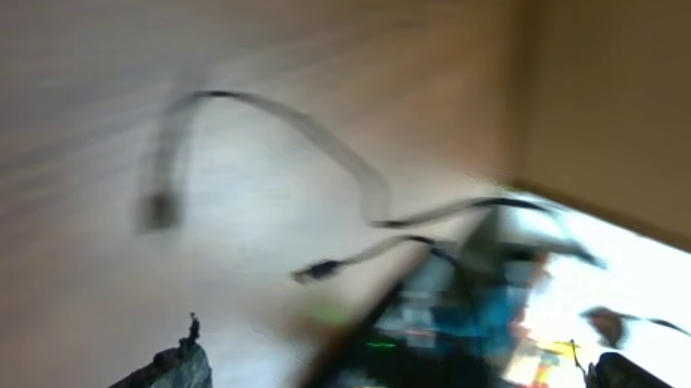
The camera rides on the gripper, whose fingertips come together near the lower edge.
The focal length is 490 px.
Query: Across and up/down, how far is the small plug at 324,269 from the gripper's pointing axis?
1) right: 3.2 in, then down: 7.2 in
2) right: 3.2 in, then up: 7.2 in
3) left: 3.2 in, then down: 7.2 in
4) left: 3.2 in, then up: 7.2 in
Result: 3
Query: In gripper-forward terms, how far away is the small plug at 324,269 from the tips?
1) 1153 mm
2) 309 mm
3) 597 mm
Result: 2
